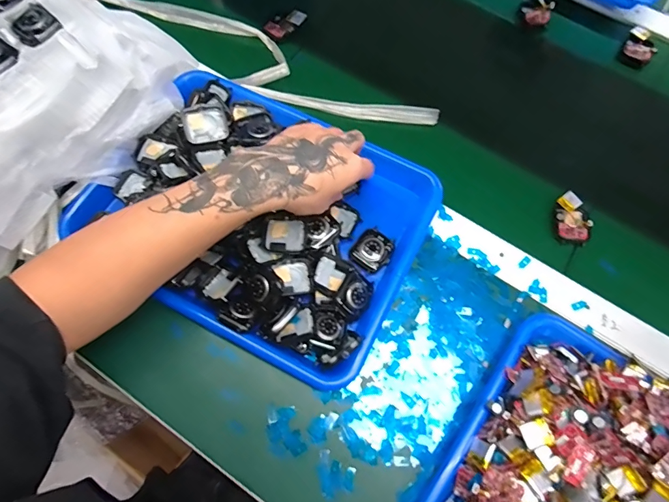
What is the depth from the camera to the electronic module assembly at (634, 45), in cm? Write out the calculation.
Edges: (647, 30), (627, 65)
Physical span across the view: about 5.5 cm
Apparent span = sqrt((647 - 627)^2 + (65 - 30)^2) = 40 px
Focal length: about 410 px
Depth = focal length * physical span / apparent span = 410 * 5.5 / 40 = 56.4 cm
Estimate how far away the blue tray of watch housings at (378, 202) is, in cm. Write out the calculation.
Edges: (75, 199), (372, 346)
Physical span across the view: about 34.4 cm
Apparent span = sqrt((372 - 75)^2 + (346 - 199)^2) = 331 px
Depth = focal length * physical span / apparent span = 410 * 34.4 / 331 = 42.6 cm
